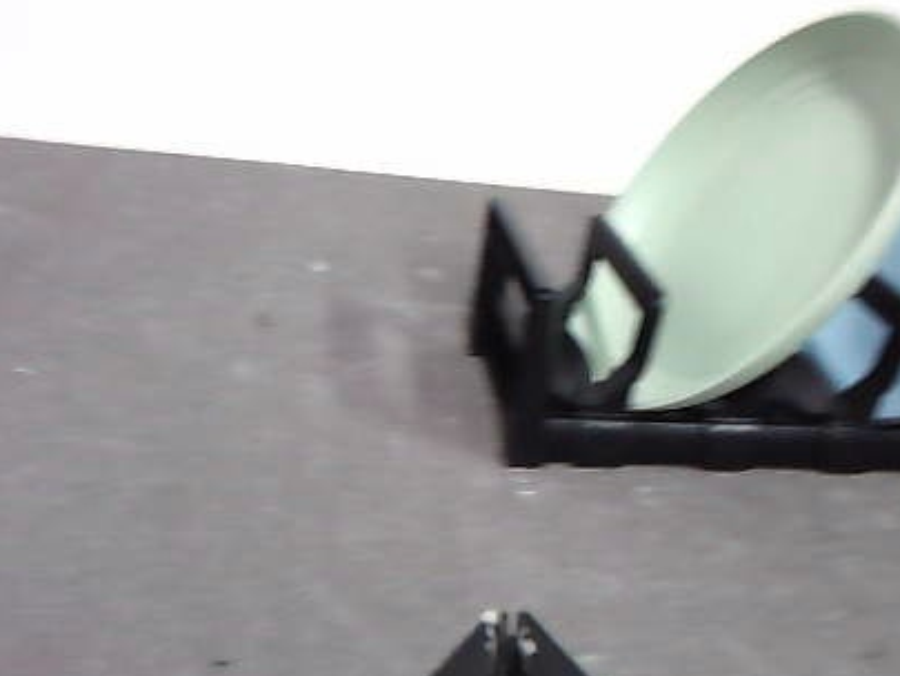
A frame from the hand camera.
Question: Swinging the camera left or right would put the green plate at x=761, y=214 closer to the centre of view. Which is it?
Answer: right

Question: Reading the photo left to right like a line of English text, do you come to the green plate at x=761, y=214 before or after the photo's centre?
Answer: after

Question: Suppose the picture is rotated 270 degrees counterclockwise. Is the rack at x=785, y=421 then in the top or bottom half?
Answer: bottom

